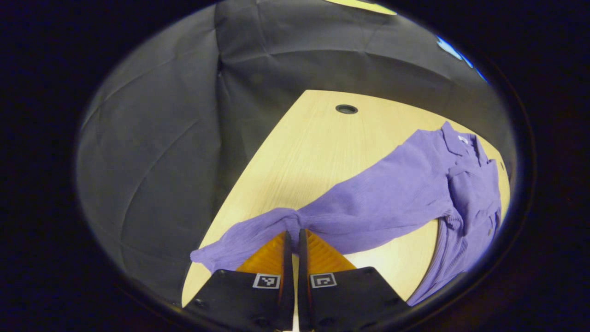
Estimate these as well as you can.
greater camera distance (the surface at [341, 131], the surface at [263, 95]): the surface at [263, 95]
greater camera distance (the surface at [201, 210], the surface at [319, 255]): the surface at [201, 210]
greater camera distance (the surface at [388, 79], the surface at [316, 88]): the surface at [316, 88]
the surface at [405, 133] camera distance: 0.26m
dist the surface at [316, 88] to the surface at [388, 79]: 0.28m
